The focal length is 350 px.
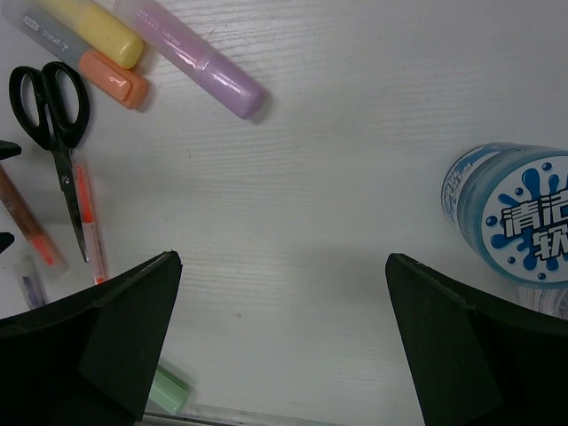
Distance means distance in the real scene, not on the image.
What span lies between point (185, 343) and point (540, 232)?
262mm

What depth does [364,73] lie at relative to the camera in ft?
0.712

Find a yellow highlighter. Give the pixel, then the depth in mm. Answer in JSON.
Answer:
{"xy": [93, 31], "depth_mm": 230}

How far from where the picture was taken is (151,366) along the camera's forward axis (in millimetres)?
120

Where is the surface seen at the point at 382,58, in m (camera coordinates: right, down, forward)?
(0.062, -0.094, 0.213)

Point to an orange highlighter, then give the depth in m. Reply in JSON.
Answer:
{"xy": [111, 78], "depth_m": 0.236}

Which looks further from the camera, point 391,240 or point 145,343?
point 391,240

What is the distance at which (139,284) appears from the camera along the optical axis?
4.35 inches

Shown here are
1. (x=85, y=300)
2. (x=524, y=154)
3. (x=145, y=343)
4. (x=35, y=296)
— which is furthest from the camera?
(x=35, y=296)

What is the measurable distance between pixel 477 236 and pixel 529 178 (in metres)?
0.033

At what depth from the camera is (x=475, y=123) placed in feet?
0.691

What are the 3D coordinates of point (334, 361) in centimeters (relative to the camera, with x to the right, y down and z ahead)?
(4.1, 11.6, 27.0)

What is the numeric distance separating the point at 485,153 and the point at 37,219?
1.116ft

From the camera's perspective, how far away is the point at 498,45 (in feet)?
0.652

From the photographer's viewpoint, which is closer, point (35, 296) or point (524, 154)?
point (524, 154)

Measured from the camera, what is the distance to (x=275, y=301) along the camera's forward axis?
10.54 inches

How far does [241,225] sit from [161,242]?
0.069 metres

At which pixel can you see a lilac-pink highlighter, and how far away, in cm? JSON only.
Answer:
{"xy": [195, 58], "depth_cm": 22.1}

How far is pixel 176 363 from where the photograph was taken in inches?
11.91

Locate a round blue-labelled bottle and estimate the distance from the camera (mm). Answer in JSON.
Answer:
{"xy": [510, 217], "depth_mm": 156}

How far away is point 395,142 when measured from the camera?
22.3 centimetres
